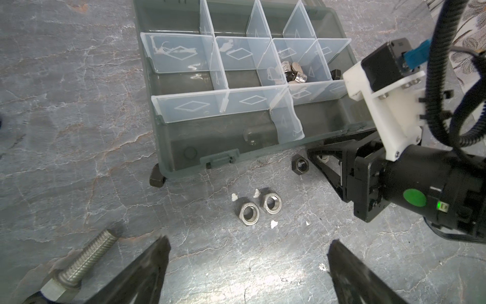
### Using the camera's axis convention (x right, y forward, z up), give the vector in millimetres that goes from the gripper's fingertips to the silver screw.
(-142, 48, -36)

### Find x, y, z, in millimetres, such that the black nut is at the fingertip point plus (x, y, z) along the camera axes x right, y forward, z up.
(75, 148, 29)

